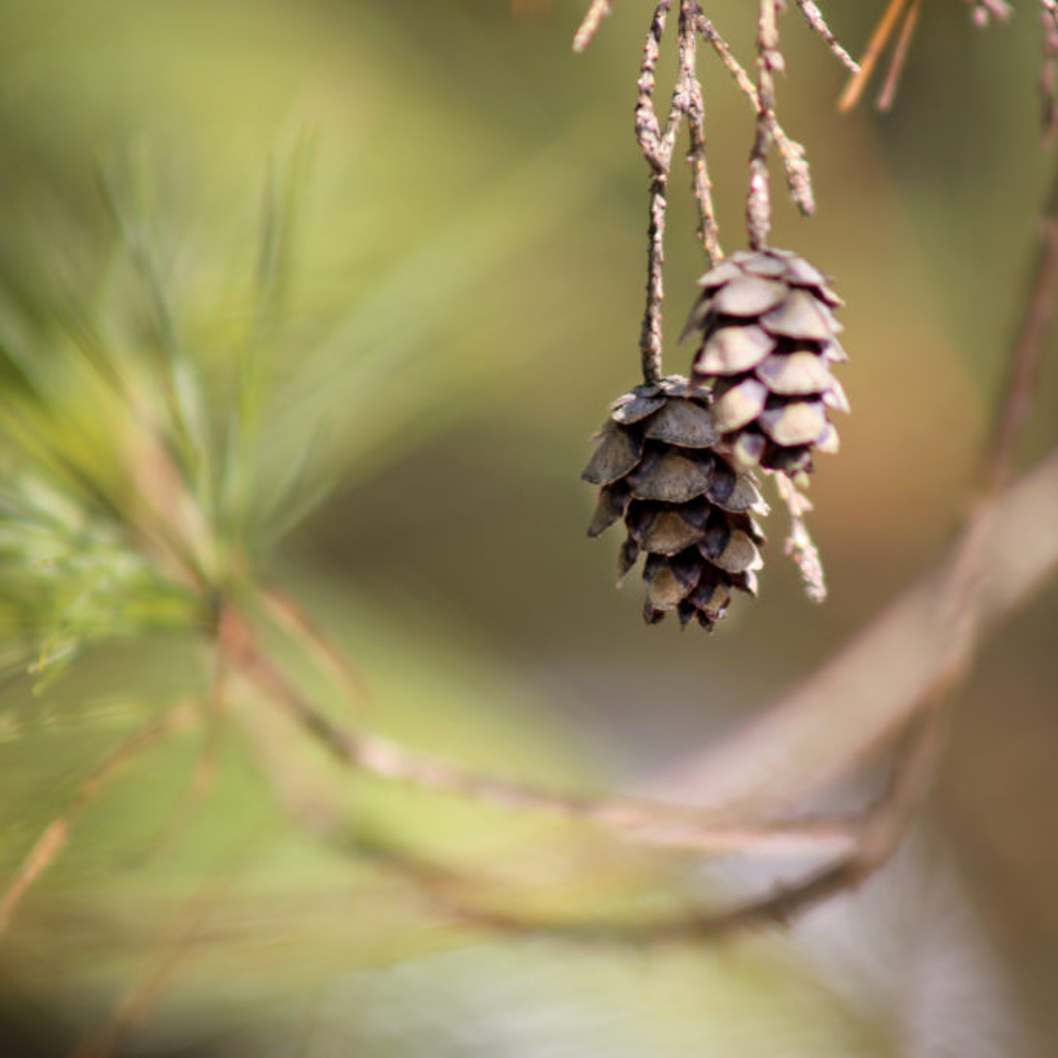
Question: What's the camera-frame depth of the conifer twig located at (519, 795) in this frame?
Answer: About 13.1 cm

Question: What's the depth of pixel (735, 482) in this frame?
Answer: About 9.8 cm

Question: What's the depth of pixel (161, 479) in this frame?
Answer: About 14.5 cm

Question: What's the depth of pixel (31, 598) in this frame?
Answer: About 13.5 cm

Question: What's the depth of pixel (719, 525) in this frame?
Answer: About 9.8 cm

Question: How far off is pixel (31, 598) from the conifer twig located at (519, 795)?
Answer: About 4.9 cm

